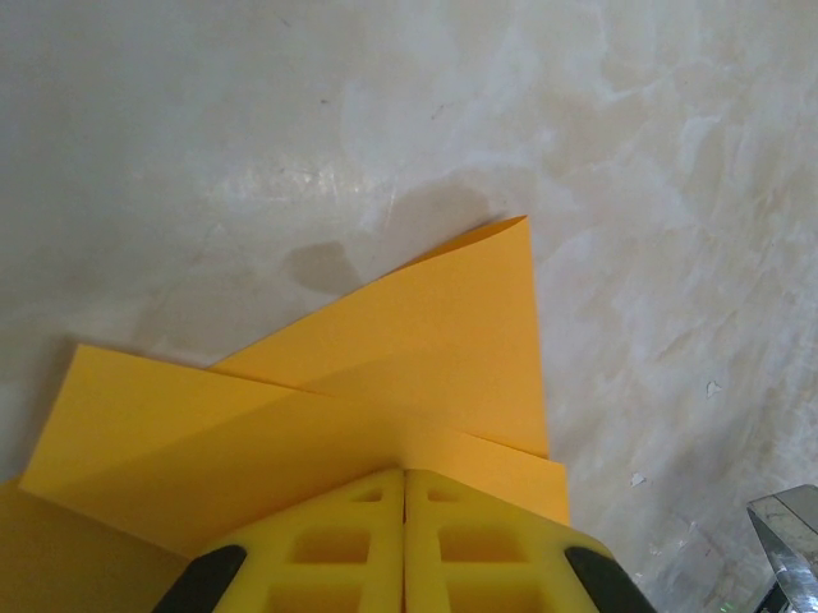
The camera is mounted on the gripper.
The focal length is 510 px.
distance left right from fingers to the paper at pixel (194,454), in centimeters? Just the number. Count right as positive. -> -2.8
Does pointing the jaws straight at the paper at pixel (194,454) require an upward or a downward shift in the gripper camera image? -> up
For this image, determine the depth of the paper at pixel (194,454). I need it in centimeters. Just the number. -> 6.7
